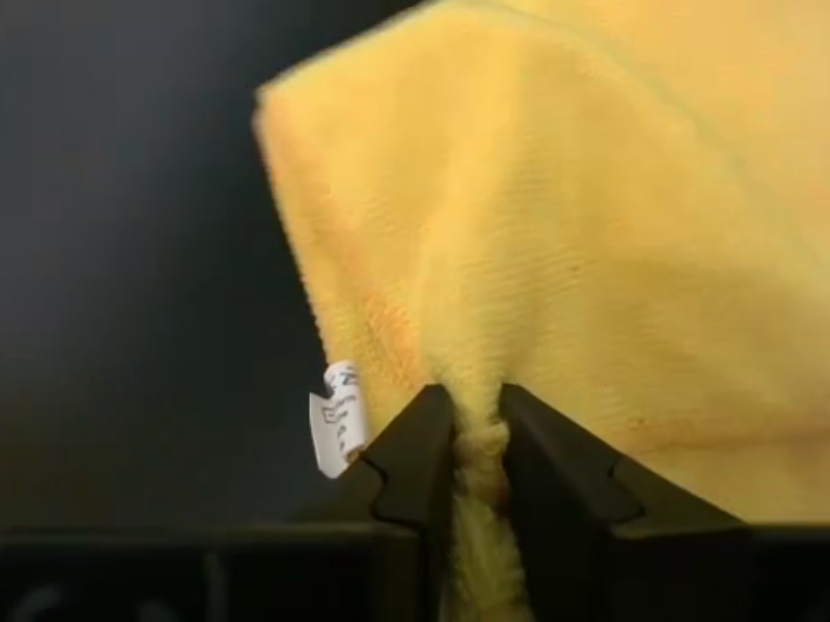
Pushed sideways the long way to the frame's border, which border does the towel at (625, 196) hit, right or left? left
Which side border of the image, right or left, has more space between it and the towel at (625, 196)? left
